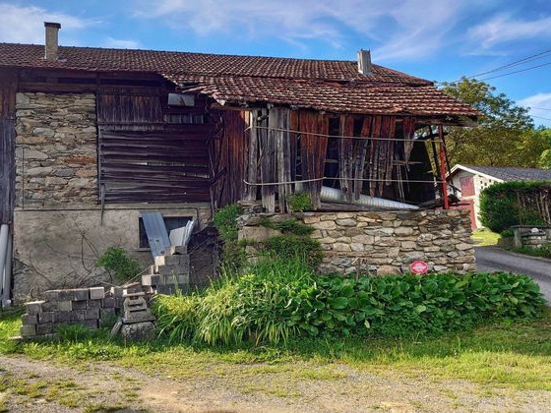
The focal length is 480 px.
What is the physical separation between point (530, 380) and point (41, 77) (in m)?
12.0

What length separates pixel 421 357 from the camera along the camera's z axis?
6406 mm

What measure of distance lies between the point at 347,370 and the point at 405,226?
432 centimetres

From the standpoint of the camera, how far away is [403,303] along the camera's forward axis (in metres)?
7.54

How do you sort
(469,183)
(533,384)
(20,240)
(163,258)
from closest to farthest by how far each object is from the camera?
1. (533,384)
2. (163,258)
3. (20,240)
4. (469,183)

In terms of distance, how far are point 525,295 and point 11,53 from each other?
43.0ft

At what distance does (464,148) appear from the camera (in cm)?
2855

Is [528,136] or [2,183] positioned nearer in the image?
[2,183]

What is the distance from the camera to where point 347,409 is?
4.83 m

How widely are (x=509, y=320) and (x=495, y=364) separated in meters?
2.03

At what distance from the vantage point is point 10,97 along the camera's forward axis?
11.7 meters

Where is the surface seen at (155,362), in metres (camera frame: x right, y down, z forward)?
(-1.60, 2.09, 6.48)

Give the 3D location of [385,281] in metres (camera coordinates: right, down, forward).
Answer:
(1.83, 1.26, 8.04)

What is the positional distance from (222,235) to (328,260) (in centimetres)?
220

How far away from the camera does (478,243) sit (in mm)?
18577

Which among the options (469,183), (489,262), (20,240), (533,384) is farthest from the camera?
(469,183)

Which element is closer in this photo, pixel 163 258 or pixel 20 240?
pixel 163 258

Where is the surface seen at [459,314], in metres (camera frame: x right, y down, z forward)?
(2.93, 1.72, 7.68)

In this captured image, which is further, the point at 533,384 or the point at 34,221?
the point at 34,221

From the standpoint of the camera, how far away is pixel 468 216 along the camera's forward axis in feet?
32.4

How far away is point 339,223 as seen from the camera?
30.9ft

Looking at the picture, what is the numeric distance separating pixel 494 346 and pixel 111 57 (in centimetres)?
1190

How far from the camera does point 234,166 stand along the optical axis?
35.6 ft
